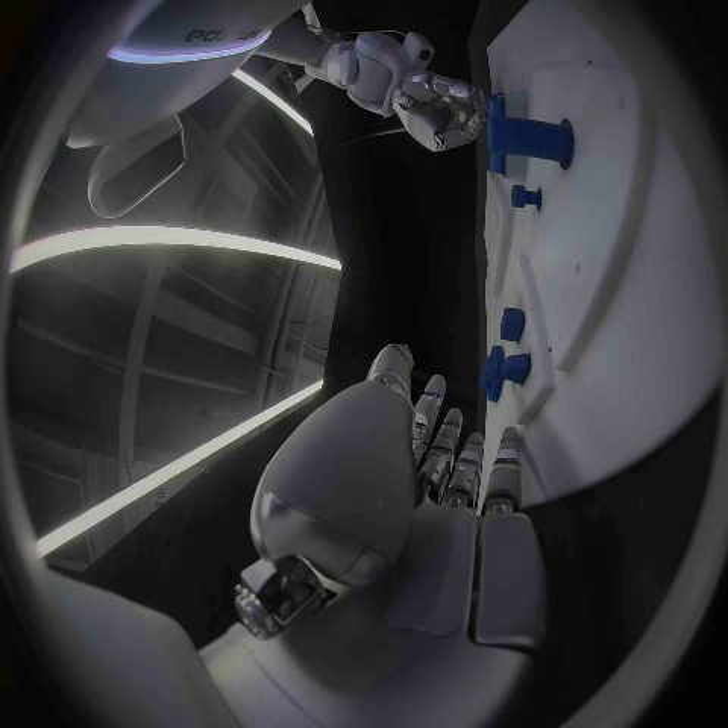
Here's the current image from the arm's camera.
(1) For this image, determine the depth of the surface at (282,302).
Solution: About 2.17 metres from the camera.
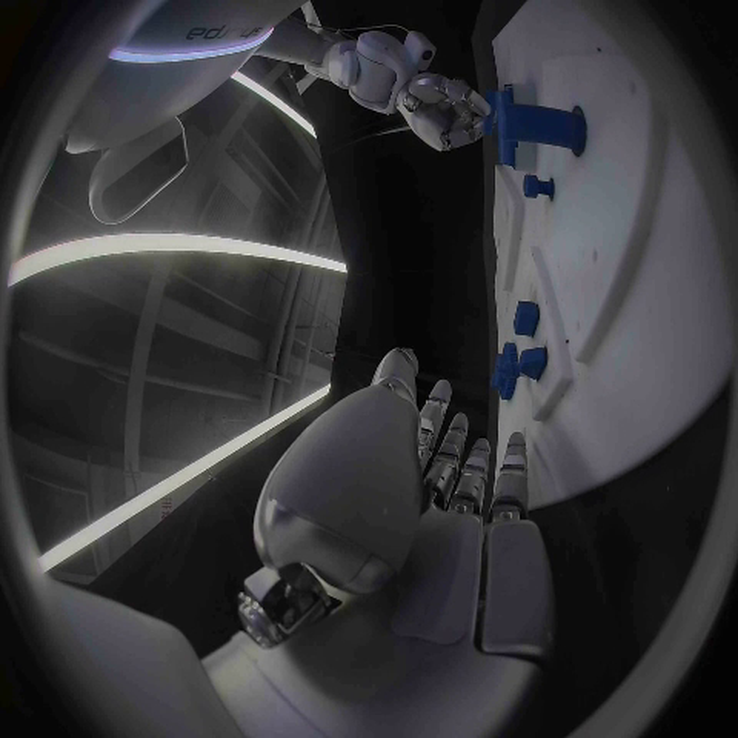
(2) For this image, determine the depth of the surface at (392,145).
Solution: About 0.92 metres from the camera.
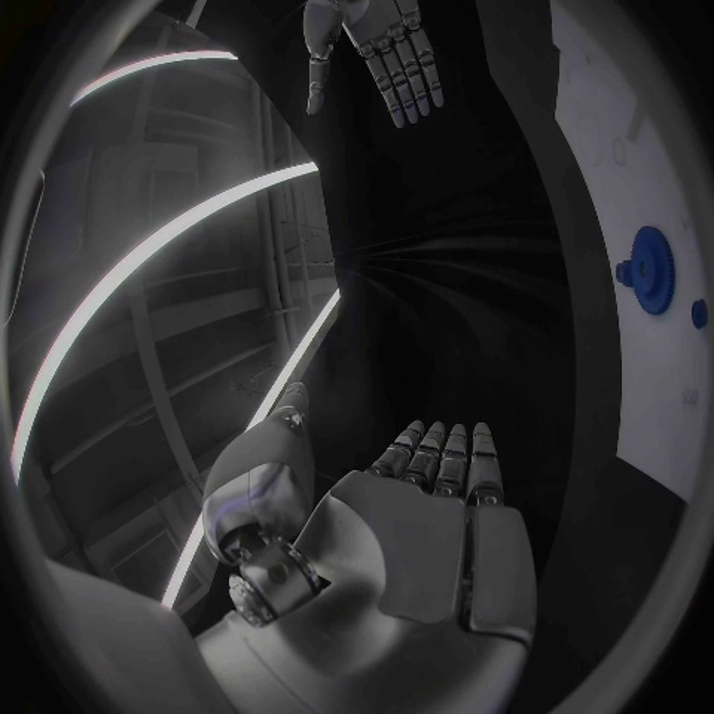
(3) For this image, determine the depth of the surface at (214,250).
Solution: About 1.54 metres from the camera.
